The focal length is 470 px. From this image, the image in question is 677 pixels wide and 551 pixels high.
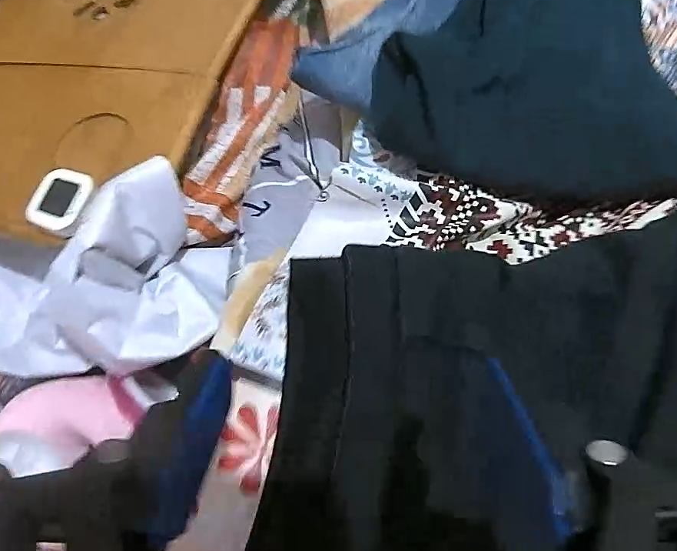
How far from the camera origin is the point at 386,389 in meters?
0.181

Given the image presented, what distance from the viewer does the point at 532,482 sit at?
77mm

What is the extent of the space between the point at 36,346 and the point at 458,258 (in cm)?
32.2

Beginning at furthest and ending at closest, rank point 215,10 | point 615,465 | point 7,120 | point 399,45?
point 215,10, point 7,120, point 399,45, point 615,465

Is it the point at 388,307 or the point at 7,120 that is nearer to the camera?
the point at 388,307

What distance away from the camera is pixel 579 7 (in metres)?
0.324

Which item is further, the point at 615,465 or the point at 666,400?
the point at 666,400

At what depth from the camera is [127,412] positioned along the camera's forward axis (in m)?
0.270

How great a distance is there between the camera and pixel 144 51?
34.7 centimetres

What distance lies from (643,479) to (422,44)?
0.915ft

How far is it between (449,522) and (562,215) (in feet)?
0.664

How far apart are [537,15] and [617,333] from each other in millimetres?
269

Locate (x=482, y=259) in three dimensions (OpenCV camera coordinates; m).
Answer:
(0.065, -0.007, 0.205)

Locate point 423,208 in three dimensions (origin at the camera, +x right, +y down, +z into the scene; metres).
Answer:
(0.047, -0.037, 0.255)

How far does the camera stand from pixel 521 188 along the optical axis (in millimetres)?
268

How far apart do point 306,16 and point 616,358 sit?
19.59 inches

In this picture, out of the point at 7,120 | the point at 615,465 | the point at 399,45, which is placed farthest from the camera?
the point at 7,120

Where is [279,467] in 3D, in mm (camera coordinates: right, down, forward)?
(-24, 76, 176)

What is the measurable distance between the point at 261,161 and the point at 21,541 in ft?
1.067

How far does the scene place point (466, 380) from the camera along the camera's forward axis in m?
0.180

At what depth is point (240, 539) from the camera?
0.577 feet

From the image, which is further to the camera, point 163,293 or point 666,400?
point 163,293

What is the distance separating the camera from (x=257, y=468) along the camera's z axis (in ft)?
0.621
